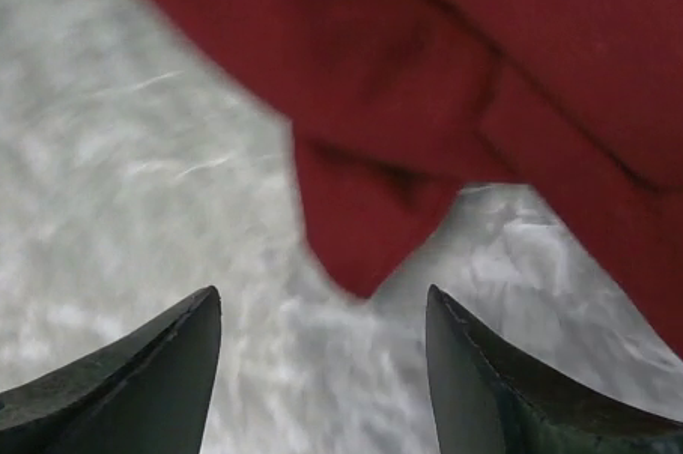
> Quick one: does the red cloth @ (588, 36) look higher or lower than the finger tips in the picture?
higher
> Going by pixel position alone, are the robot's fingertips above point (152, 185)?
no
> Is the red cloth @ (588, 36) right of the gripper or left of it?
right
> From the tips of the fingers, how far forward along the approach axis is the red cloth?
38 millimeters
